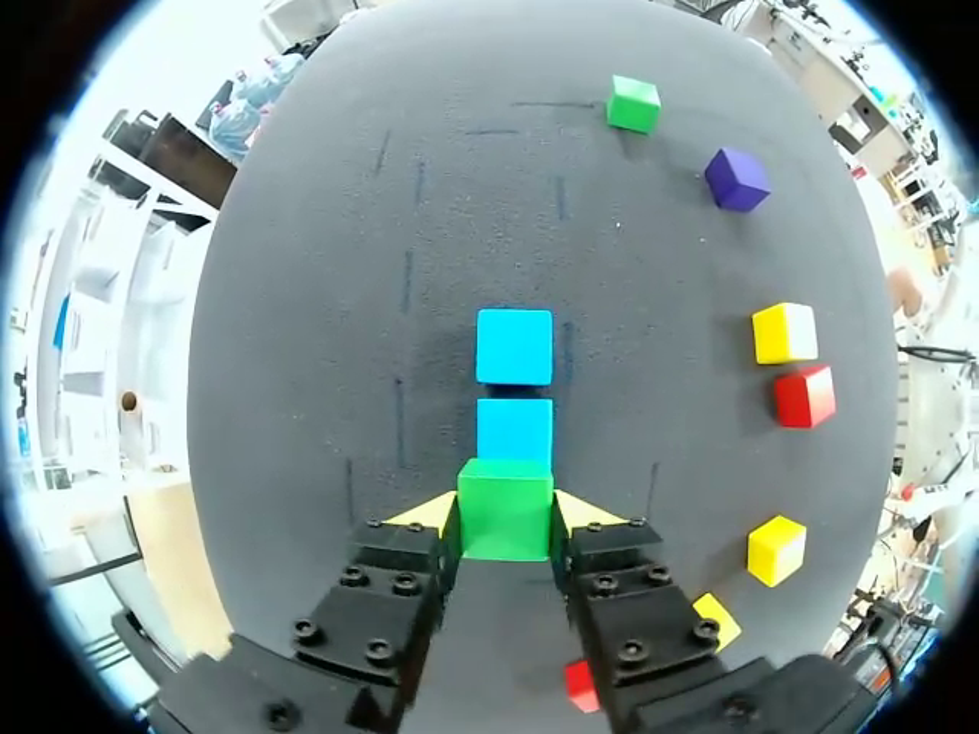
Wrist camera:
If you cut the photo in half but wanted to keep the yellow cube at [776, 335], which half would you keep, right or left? right
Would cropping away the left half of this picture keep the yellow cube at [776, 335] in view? yes
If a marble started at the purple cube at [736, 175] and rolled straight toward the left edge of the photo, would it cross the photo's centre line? yes
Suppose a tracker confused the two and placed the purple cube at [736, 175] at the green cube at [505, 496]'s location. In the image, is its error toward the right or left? left
